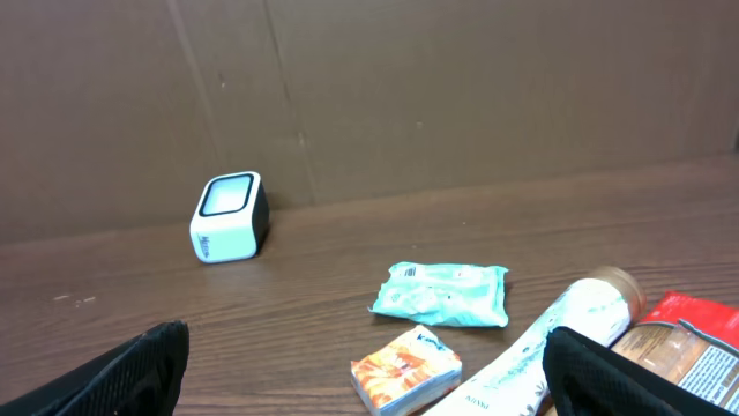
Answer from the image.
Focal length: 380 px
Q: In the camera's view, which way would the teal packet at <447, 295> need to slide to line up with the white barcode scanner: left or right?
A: left
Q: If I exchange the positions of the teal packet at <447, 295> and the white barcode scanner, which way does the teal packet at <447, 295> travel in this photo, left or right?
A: left
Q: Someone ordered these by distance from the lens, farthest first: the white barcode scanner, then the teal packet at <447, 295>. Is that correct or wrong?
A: correct
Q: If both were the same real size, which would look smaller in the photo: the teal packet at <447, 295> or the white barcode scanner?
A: the white barcode scanner
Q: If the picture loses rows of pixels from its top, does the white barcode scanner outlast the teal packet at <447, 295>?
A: no
